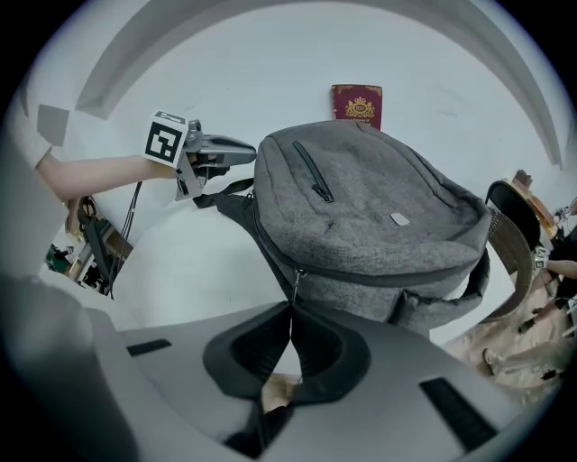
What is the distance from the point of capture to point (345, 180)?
7.43 inches

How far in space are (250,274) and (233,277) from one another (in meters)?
0.026

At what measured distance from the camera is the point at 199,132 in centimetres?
18.7

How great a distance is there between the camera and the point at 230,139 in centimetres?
23.7

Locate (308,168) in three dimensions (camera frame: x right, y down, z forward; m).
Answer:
(0.031, -0.110, 0.215)

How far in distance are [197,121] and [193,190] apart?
0.431ft

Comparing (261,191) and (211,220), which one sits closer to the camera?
(261,191)

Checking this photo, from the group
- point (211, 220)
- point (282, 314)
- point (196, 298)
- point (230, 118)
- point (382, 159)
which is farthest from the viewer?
point (230, 118)

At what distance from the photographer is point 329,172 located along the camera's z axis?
19.7cm

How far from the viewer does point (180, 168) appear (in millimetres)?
171

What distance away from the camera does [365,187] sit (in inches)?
7.25

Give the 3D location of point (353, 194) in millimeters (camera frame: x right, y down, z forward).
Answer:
(91, -56, 180)

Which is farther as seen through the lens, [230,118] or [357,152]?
[230,118]

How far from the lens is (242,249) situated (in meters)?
0.201

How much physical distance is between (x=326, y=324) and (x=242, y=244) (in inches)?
6.79

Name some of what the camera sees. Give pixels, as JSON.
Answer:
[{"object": "dark red booklet", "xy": [357, 106]}]

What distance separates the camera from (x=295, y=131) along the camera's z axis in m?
0.258

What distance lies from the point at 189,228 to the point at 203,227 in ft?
0.126
